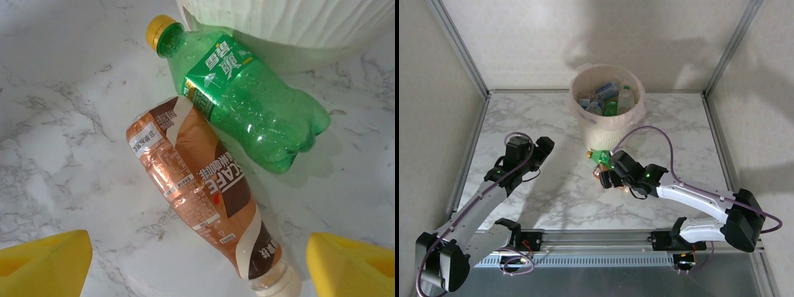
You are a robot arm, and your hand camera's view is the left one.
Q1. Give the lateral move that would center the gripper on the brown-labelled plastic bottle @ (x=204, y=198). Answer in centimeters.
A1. right by 0.3 cm

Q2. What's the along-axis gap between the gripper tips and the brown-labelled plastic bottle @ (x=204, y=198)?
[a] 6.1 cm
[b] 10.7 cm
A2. a

